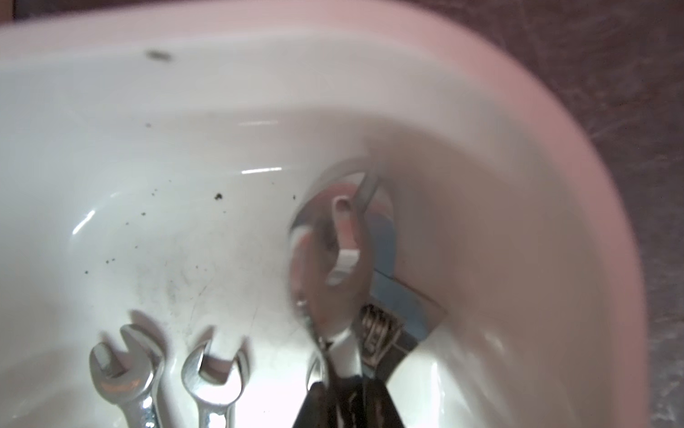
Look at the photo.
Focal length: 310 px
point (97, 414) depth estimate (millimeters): 117
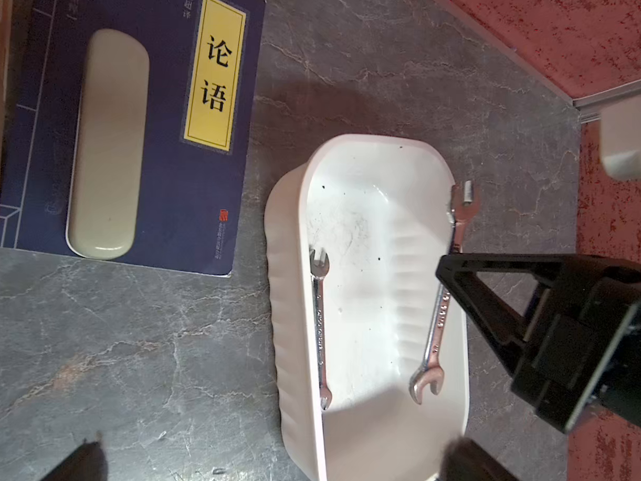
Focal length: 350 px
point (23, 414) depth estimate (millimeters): 167
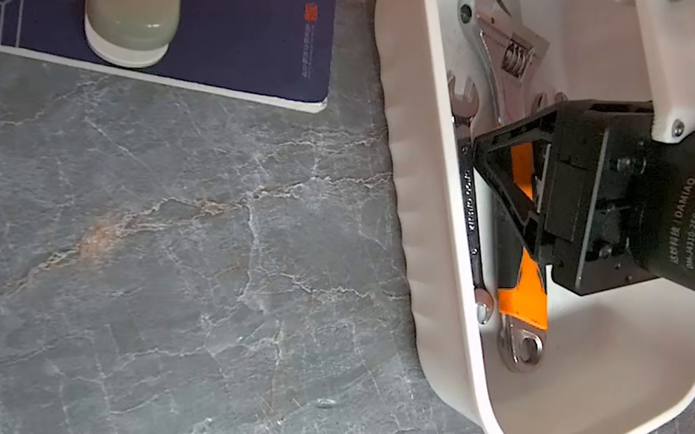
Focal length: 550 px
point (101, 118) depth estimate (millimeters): 224
